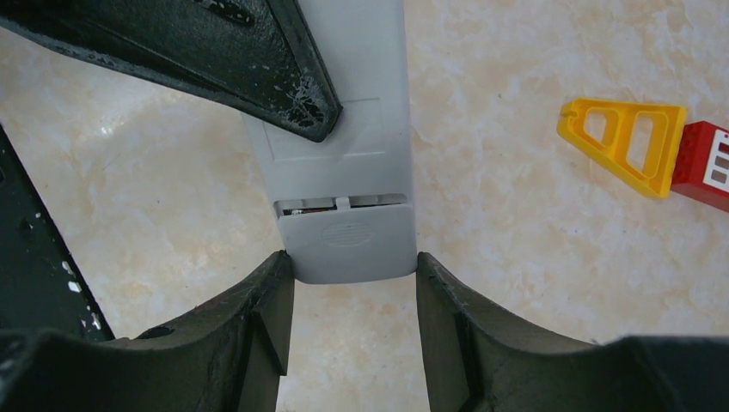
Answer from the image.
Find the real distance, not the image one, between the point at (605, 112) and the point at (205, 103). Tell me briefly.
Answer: 37.8 centimetres or so.
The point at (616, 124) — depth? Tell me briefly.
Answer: Approximately 36.0 centimetres.
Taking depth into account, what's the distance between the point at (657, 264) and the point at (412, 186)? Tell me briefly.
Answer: 38.3 centimetres
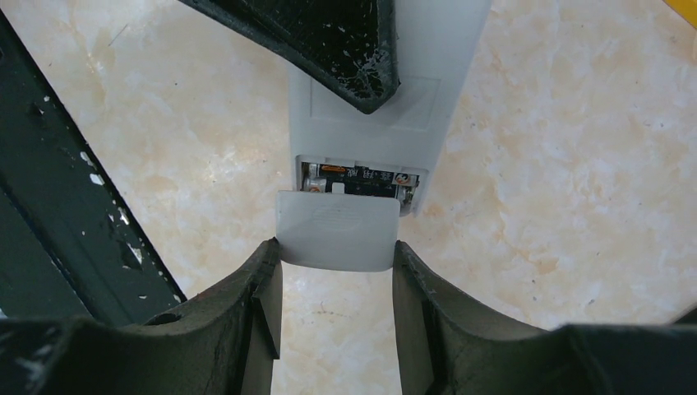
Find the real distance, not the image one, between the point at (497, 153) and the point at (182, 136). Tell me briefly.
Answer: 24.3 centimetres or so.
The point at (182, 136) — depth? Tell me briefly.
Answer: Approximately 26.2 centimetres.
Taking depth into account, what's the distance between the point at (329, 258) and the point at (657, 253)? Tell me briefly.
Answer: 32.7 centimetres
